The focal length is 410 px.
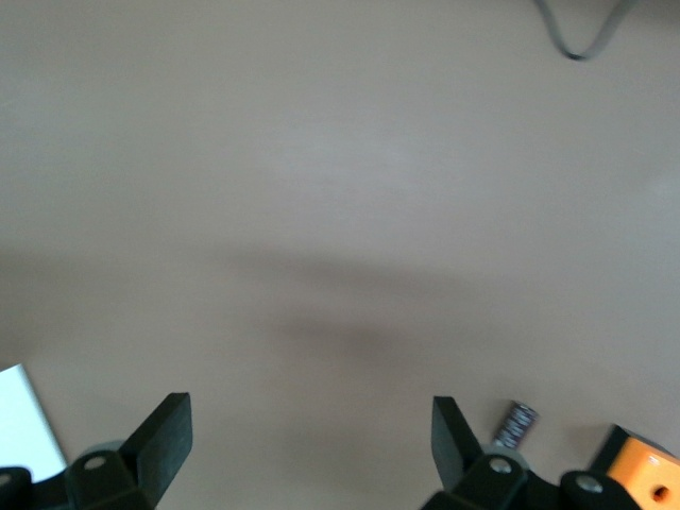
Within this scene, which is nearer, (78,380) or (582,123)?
(582,123)

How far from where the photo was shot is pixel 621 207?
488mm

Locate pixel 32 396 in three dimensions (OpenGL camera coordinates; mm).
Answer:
(-413, -187, -543)

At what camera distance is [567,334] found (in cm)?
51.0

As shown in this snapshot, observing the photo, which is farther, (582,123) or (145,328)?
(145,328)

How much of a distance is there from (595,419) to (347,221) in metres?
0.406

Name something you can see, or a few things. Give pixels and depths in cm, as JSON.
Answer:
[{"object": "orange box", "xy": [642, 474], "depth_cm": 46.5}]

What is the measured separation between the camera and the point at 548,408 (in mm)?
523

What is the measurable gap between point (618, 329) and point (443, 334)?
217mm

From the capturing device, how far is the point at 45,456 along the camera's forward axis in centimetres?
53.0

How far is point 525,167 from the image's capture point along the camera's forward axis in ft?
1.595

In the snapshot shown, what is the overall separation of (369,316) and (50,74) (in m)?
0.487

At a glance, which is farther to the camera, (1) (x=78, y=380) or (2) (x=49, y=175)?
(1) (x=78, y=380)

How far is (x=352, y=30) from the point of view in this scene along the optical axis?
474 mm

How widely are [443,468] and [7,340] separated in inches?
24.74

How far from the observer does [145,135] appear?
0.498 metres

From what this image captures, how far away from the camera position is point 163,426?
0.412ft

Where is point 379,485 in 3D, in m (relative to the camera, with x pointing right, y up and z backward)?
(0.050, -0.305, -0.545)
